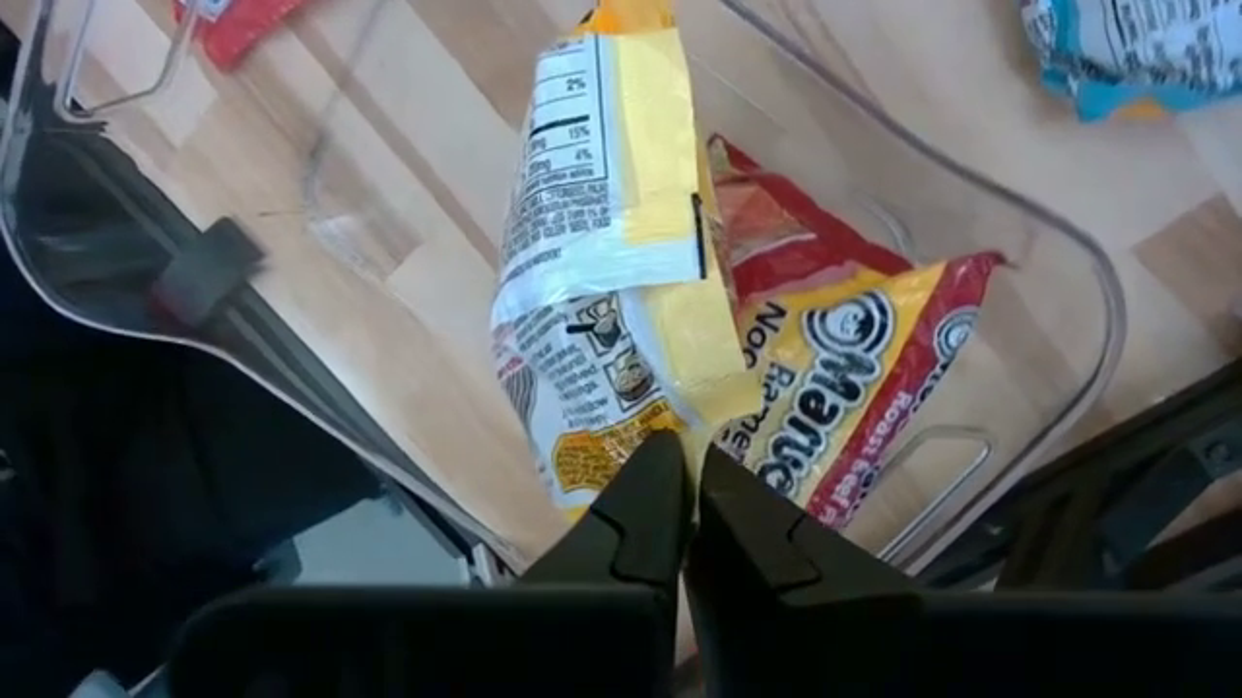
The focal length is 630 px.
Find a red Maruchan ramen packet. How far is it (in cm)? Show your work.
Pixel: (850, 342)
Edge pixels: (767, 297), (924, 397)
Span in the image = sqrt((924 - 767)^2 + (397 - 297)^2) = 186 px
Physical span: about 5.0 cm
Distance from the camera = focal length * physical span / span in the image = 630 * 5.0 / 186 = 16.9 cm
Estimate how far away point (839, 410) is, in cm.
17.6
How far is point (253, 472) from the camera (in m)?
0.588
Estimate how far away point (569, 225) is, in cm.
11.4
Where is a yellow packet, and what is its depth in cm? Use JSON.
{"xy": [614, 330], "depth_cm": 11.1}
